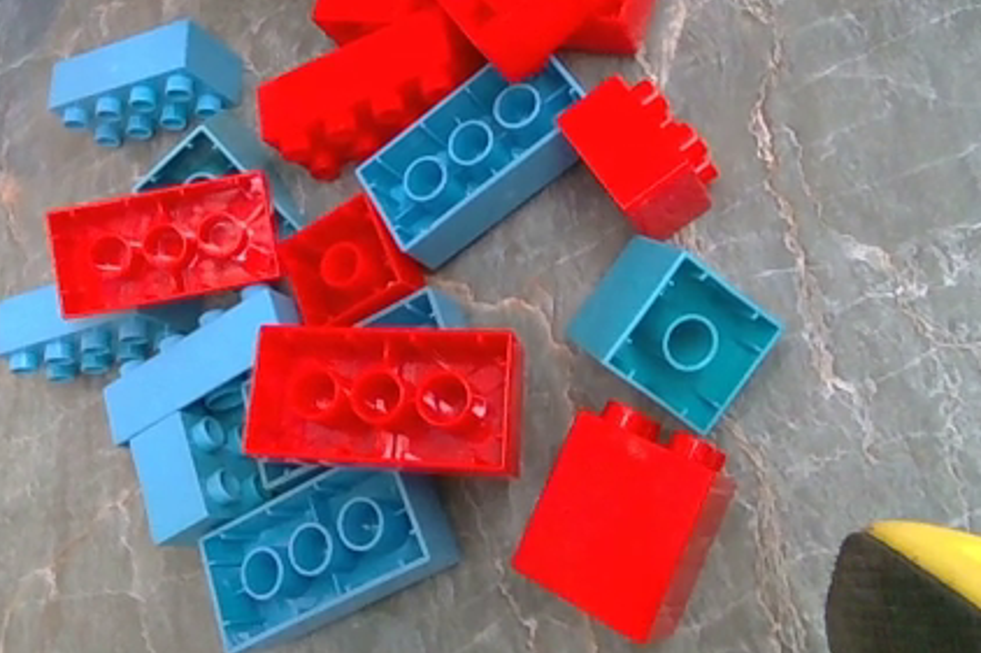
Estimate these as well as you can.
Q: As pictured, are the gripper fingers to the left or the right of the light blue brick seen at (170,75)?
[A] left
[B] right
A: B
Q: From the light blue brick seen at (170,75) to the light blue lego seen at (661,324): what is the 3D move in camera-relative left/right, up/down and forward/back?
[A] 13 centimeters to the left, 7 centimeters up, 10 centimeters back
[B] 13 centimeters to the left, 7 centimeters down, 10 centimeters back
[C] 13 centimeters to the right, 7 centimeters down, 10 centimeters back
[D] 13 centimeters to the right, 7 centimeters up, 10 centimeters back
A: C
